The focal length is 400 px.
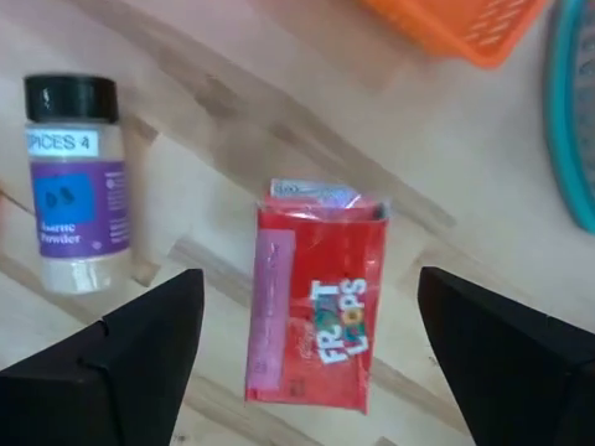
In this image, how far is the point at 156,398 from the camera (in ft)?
0.25

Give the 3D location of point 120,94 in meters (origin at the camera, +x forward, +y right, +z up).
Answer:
(0.230, -0.104, 0.075)

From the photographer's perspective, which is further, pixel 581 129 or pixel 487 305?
pixel 581 129

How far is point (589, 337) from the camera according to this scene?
0.07 metres

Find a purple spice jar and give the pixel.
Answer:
[72, 186]

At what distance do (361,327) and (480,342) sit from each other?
0.163 ft

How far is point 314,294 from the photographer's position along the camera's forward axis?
0.410ft

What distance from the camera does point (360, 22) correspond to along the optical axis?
0.23 meters

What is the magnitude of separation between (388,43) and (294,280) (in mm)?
168

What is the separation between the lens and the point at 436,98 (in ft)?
0.77

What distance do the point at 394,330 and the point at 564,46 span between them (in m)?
0.19

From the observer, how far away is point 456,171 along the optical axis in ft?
0.80

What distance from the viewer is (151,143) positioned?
0.771ft

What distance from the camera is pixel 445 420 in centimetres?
26.9

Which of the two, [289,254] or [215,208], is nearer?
[289,254]

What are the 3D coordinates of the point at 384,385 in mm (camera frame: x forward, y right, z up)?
(264, 57, -106)

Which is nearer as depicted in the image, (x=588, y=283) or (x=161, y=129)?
(x=161, y=129)

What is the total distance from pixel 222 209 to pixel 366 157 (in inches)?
3.60
